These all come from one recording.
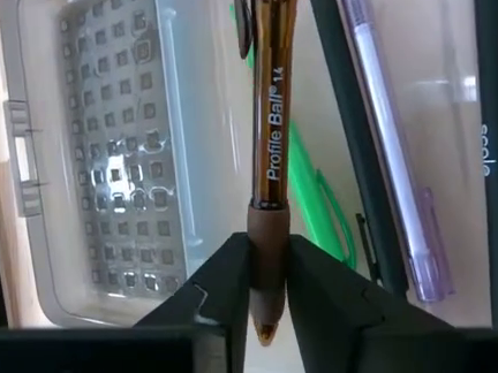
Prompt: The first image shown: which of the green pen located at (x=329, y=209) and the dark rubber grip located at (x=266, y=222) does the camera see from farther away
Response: The green pen sits farther back.

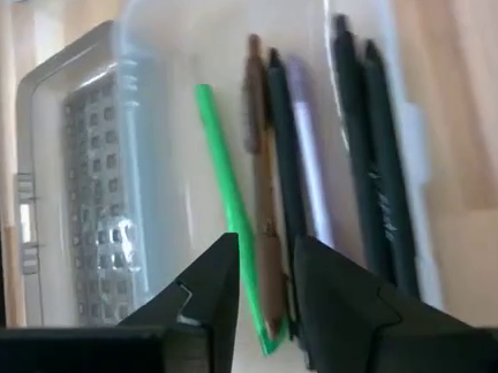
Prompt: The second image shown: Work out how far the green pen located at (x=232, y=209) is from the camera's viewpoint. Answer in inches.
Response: About 7.2 inches from the camera.

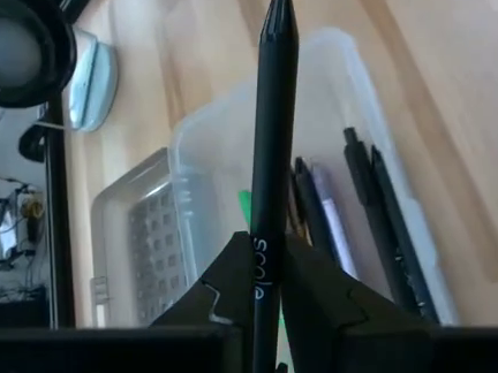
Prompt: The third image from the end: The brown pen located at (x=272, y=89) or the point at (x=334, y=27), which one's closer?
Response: The brown pen located at (x=272, y=89).

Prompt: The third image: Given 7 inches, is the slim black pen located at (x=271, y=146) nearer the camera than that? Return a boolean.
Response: True

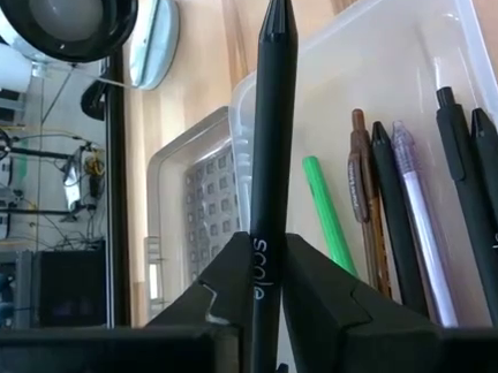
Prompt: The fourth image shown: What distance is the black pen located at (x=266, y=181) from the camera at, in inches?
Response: It's 3.1 inches away.

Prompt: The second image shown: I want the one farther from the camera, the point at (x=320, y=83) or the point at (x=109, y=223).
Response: The point at (x=109, y=223) is further away.

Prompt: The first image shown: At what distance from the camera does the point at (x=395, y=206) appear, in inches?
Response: 5.2 inches from the camera.

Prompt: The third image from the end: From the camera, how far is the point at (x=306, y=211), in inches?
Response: Around 6.5 inches.

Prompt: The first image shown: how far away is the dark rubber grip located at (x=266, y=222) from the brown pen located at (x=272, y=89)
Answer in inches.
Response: They're about 1.3 inches apart.

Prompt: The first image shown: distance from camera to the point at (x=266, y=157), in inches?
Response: About 3.6 inches from the camera.

